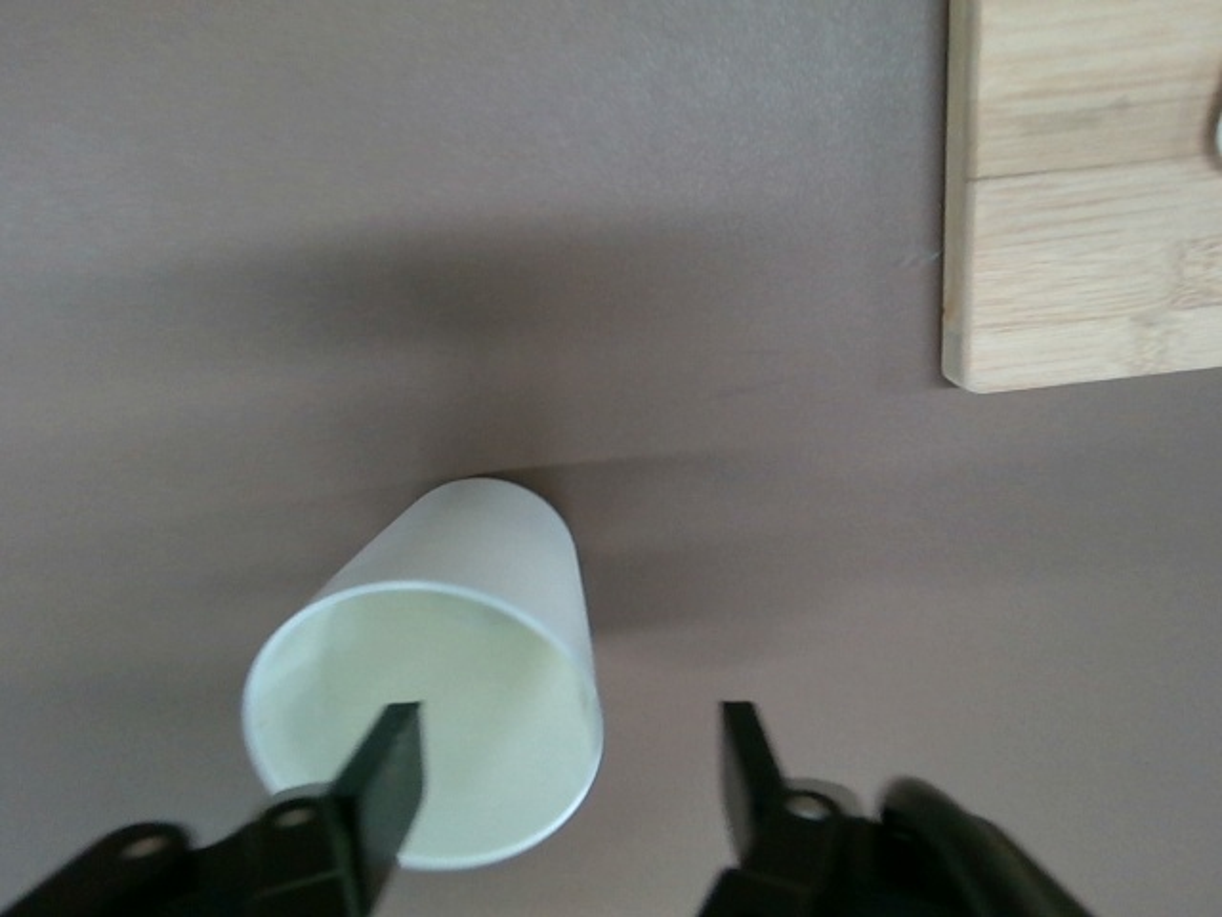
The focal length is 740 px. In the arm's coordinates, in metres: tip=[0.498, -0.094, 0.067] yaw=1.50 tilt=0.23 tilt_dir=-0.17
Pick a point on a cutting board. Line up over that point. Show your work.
Cutting board: at (1083, 167)
Going straight down, the gripper lands at: (572, 680)
Offset right in the image ≈ 0.129 m
Offset up in the image ≈ 0.118 m
Image right, in the arm's axes = (cos(yaw), sin(yaw)) = (cos(1.50), sin(1.50)) = (0.071, 0.997)
Image up, in the arm's axes = (-sin(yaw), cos(yaw)) = (-0.997, 0.071)
Move = offset right · image right + offset up · image up = 0.129 · (0.071, 0.997) + 0.118 · (-0.997, 0.071) = (-0.108, 0.137) m
Target = tip + move = (0.498, -0.094) + (-0.108, 0.137) = (0.390, 0.043) m
Length of the move = √((-0.108)² + 0.137²) = 0.174 m
Already lined up (within 0.02 m)? 0.174 ≥ 0.02, so no
